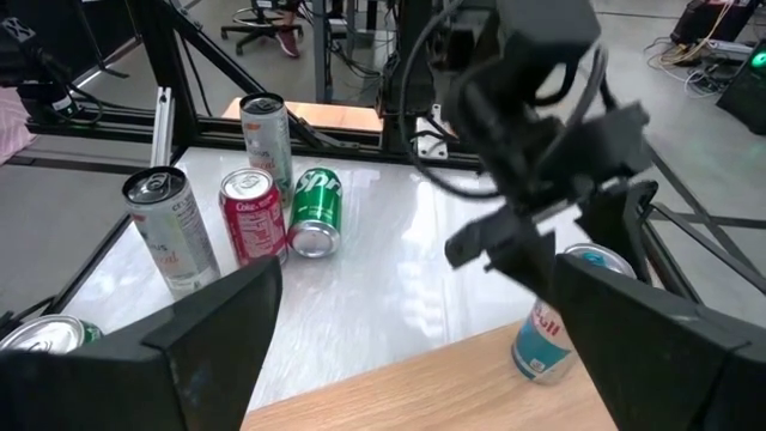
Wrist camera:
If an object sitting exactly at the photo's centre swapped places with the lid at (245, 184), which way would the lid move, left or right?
right
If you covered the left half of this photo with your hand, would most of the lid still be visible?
no
